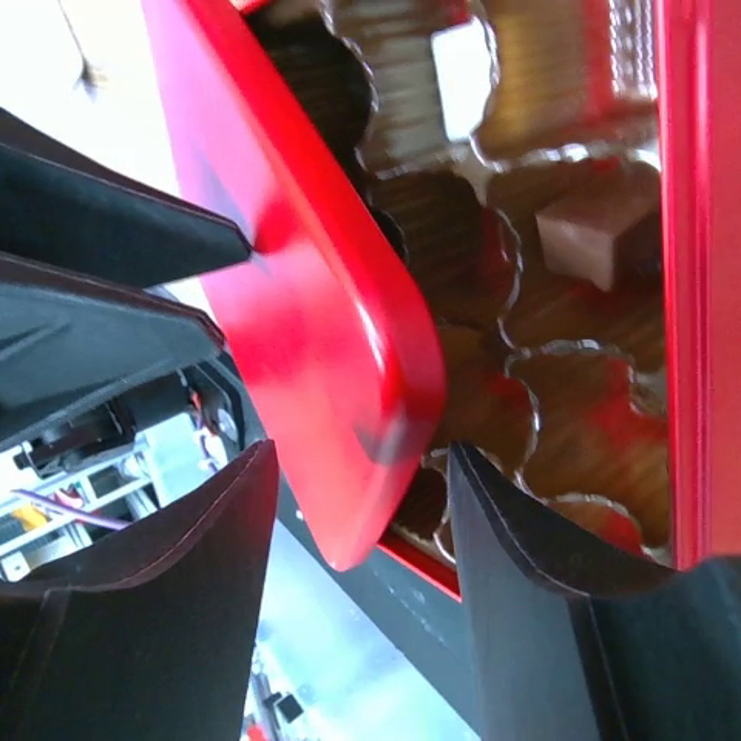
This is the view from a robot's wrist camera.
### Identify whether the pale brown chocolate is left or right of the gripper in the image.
right

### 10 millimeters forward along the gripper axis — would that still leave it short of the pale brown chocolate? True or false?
true

